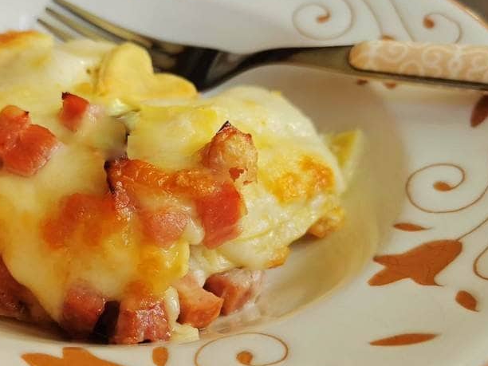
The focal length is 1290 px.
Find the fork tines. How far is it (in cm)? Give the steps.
Position in the image: (85, 25)
Endpoints: (39, 17), (154, 44)
Apparent size = sqrt((154 - 39)^2 + (44 - 17)^2) = 118 px
Actual size: about 3.7 cm
Depth = focal length * actual size / apparent size = 1290 * 3.7 / 118 = 40.4 cm
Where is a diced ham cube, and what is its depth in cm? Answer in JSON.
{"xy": [16, 143], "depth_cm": 31.4}
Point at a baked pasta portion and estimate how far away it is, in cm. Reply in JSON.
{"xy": [83, 184], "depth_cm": 31.1}
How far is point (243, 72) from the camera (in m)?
0.399
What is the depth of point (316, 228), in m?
0.350
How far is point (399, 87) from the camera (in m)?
0.365
